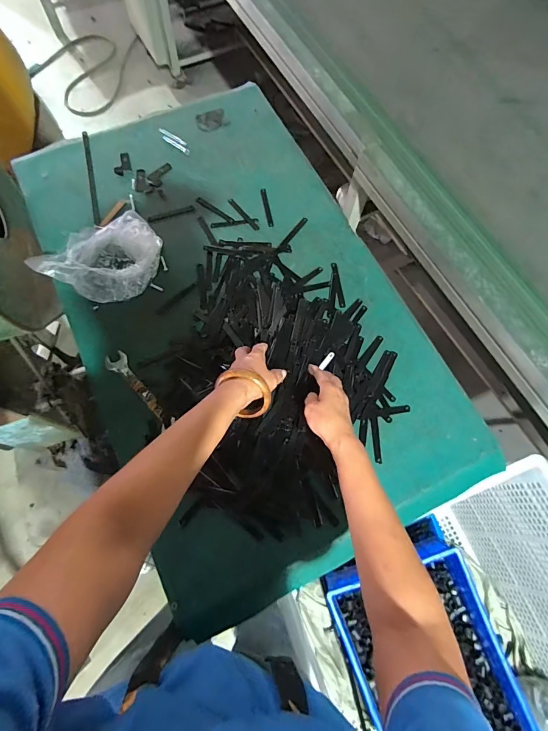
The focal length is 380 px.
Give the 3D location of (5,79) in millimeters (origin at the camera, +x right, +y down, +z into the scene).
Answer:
(-1238, -1316, 1742)

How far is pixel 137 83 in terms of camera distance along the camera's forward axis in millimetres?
2134

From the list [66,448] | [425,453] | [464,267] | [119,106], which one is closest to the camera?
[425,453]

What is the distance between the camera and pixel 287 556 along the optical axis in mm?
605

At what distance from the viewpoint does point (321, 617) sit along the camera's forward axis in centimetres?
119.2

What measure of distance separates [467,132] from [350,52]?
38.6cm

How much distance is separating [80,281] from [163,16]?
1.93 meters

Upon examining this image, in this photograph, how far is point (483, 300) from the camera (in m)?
0.75

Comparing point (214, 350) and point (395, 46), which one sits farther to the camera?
point (395, 46)

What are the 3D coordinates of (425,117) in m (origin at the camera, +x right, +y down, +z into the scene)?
(0.398, -0.648, 0.990)

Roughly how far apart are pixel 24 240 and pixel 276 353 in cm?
55.3

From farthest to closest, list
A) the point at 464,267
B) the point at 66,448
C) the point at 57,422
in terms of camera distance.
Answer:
the point at 66,448, the point at 57,422, the point at 464,267

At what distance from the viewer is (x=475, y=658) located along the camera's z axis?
0.99m

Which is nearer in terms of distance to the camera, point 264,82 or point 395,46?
point 395,46

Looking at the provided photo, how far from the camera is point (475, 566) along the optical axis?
1.27m

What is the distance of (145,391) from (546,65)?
1370mm

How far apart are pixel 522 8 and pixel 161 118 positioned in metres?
1.13

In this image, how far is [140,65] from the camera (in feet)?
6.93

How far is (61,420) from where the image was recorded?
40.82 inches

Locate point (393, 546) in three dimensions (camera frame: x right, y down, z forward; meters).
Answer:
(0.129, 0.196, 0.409)

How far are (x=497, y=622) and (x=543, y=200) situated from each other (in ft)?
4.03

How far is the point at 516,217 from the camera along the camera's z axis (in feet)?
2.89

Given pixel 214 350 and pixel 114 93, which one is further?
pixel 114 93
